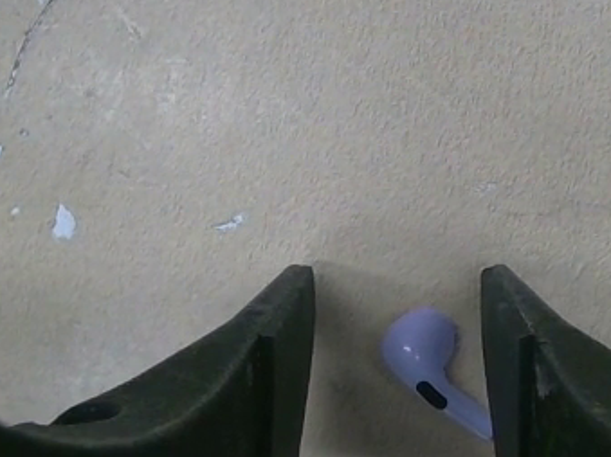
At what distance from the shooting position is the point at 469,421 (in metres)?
0.15

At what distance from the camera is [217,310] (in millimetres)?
160

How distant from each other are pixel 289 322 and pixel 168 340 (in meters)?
0.06

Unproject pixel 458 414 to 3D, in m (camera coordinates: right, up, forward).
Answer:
(0.034, -0.041, 0.152)

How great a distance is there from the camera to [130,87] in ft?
0.51

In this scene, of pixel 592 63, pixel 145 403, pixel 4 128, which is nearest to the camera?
pixel 145 403

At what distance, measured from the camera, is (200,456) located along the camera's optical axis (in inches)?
2.73

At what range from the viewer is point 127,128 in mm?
157

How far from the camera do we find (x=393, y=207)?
5.93 inches

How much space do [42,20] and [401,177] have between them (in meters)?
0.08

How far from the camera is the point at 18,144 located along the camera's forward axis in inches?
6.36

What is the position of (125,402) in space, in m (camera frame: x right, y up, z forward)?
(-0.020, -0.019, 0.082)

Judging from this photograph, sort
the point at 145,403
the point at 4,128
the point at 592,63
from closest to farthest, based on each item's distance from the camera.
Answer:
the point at 145,403, the point at 592,63, the point at 4,128

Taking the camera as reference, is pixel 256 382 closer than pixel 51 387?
Yes

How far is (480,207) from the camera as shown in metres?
0.15

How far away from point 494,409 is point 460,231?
43mm

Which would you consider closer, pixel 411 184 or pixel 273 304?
pixel 273 304

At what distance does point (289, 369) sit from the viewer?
11.2 cm

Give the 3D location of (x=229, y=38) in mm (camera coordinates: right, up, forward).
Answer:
(-16, 40, 152)

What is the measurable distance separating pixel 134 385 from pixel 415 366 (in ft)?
0.25

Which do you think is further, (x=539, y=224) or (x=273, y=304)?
(x=539, y=224)
